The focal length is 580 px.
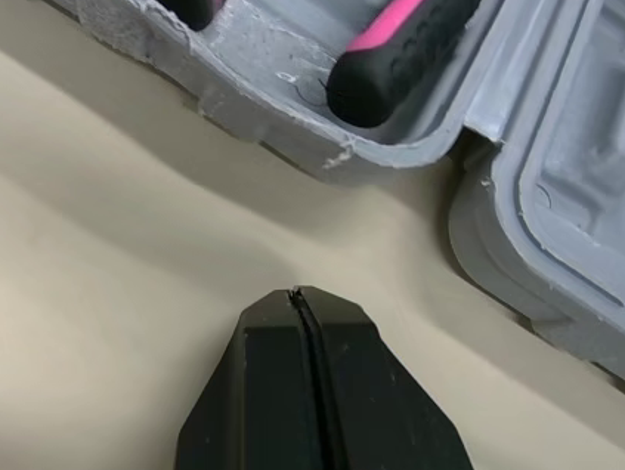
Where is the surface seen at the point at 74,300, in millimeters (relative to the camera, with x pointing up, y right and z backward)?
(-11, -41, -96)

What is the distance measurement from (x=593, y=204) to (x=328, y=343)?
79 millimetres

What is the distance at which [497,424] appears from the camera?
4.56 inches

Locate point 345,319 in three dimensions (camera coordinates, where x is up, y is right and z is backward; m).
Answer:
(-0.012, 0.004, -0.081)

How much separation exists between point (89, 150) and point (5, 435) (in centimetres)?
5.2

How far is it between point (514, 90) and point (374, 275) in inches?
1.70

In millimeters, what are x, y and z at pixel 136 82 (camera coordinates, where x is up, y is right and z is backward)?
(30, -34, -109)

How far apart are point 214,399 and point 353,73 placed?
0.183 feet

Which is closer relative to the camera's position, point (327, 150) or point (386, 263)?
point (327, 150)

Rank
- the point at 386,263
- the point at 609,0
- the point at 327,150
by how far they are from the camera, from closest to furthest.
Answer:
1. the point at 327,150
2. the point at 386,263
3. the point at 609,0

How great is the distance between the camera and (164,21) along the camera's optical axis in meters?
0.089

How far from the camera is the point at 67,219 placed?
10.0cm

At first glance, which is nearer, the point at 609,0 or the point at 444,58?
the point at 444,58

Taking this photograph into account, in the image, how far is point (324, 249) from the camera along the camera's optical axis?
114 millimetres

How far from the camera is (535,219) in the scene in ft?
0.335

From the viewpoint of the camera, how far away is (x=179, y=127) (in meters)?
0.110

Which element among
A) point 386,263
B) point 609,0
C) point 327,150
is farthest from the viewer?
point 609,0

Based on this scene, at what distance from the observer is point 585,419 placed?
0.399 ft

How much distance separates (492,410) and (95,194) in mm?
88

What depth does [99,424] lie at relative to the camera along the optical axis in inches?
3.58

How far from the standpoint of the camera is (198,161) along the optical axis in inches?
4.34
